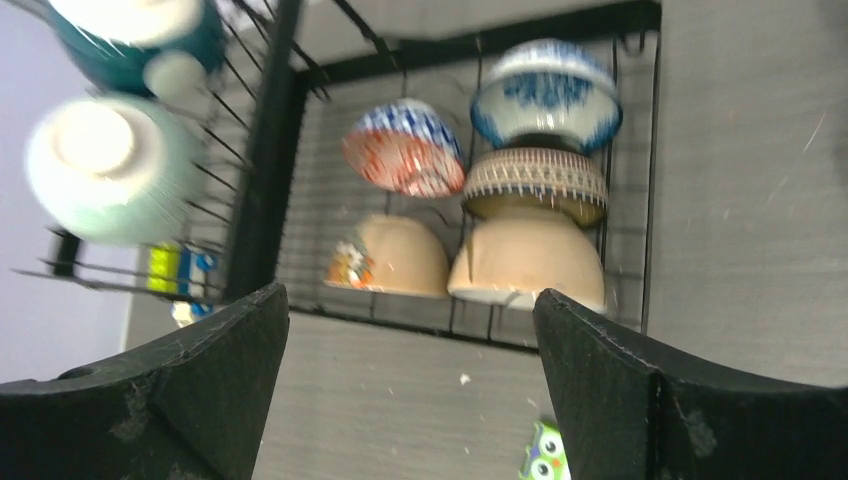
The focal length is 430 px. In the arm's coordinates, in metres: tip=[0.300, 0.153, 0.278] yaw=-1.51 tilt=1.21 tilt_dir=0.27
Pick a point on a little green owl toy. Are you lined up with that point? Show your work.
Little green owl toy: pixel (549, 447)
Spot straight below the gripper: (565, 339)
Gap right in the picture ≈ -0.017 m
Gap up in the picture ≈ -0.085 m
Picture right, in the arm's axes = (cos(yaw), sin(yaw)) = (cos(-1.51), sin(-1.51)) = (0.061, -0.998)
Picture up, in the arm's axes = (-sin(yaw), cos(yaw)) = (0.998, 0.061)
Move = gap right × picture right + gap up × picture up = -0.017 × (0.061, -0.998) + (-0.085) × (0.998, 0.061) = (-0.086, 0.012) m
Goal = tip + move = (0.300, 0.153) + (-0.086, 0.012) = (0.214, 0.165) m
Length of the move = √((-0.086)² + 0.012²) = 0.087 m
Lined up (within 0.02 m)? 0.087 ≥ 0.02, so no
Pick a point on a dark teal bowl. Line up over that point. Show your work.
Dark teal bowl: pixel (110, 62)
Spot straight below the gripper: (565, 339)
Gap right in the picture ≈ -0.228 m
Gap up in the picture ≈ 0.177 m
Picture right, in the arm's axes = (cos(yaw), sin(yaw)) = (cos(-1.51), sin(-1.51)) = (0.061, -0.998)
Picture up, in the arm's axes = (-sin(yaw), cos(yaw)) = (0.998, 0.061)
Move = gap right × picture right + gap up × picture up = -0.228 × (0.061, -0.998) + 0.177 × (0.998, 0.061) = (0.163, 0.238) m
Goal = tip + move = (0.300, 0.153) + (0.163, 0.238) = (0.463, 0.391) m
Length of the move = √(0.163² + 0.238²) = 0.288 m
Lined up before moving (within 0.02 m)? 0.288 ≥ 0.02, so no
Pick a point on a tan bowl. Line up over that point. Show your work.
Tan bowl: pixel (390, 259)
Spot straight below the gripper: (565, 339)
Gap right in the picture ≈ -0.105 m
Gap up in the picture ≈ 0.058 m
Picture right, in the arm's axes = (cos(yaw), sin(yaw)) = (cos(-1.51), sin(-1.51)) = (0.061, -0.998)
Picture up, in the arm's axes = (-sin(yaw), cos(yaw)) = (0.998, 0.061)
Move = gap right × picture right + gap up × picture up = -0.105 × (0.061, -0.998) + 0.058 × (0.998, 0.061) = (0.051, 0.108) m
Goal = tip + move = (0.300, 0.153) + (0.051, 0.108) = (0.351, 0.261) m
Length of the move = √(0.051² + 0.108²) = 0.119 m
Lined up before moving (within 0.02 m)? 0.119 ≥ 0.02, so no
